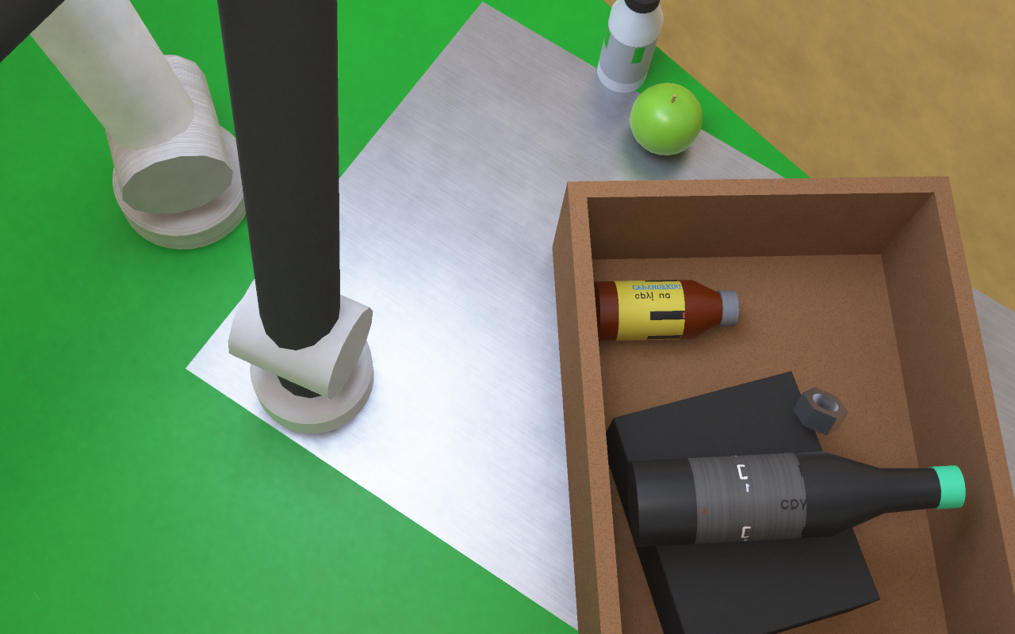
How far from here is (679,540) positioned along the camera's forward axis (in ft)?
2.69

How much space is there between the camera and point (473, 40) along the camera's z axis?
108.4 centimetres

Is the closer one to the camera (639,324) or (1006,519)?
(1006,519)

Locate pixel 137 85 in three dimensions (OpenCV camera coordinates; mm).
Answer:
(-252, -157, 804)

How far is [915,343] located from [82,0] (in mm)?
672

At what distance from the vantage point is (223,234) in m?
0.99

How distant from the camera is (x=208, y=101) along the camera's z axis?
91.9 centimetres

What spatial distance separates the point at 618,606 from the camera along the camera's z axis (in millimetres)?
788

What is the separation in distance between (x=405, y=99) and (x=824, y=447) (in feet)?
1.54

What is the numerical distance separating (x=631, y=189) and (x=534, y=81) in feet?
0.71

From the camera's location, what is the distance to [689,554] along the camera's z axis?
85.4 cm

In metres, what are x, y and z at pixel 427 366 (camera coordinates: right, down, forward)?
(-0.066, 0.041, 0.967)

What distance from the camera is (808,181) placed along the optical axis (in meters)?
0.92

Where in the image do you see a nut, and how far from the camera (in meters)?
(820, 410), 0.871 meters

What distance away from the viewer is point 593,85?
107.4 cm

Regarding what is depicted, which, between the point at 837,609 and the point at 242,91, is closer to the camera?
the point at 242,91

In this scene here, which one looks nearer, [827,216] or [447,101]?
[827,216]

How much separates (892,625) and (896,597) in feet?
0.07
